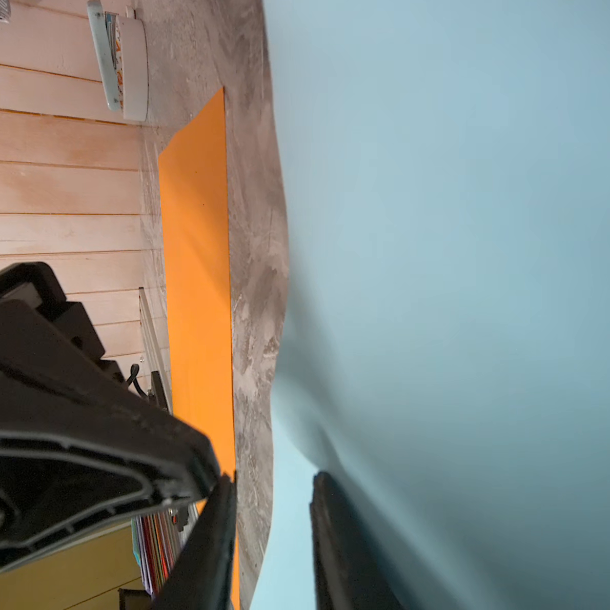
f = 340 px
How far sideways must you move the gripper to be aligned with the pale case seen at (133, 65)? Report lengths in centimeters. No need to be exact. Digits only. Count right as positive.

-15

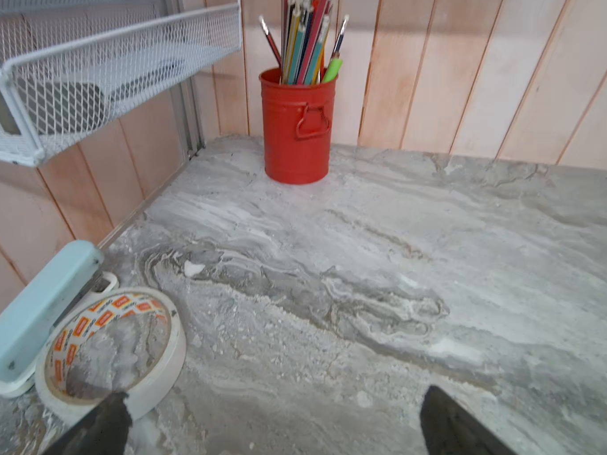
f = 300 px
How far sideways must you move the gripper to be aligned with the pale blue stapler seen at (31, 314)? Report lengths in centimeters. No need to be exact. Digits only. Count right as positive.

-17

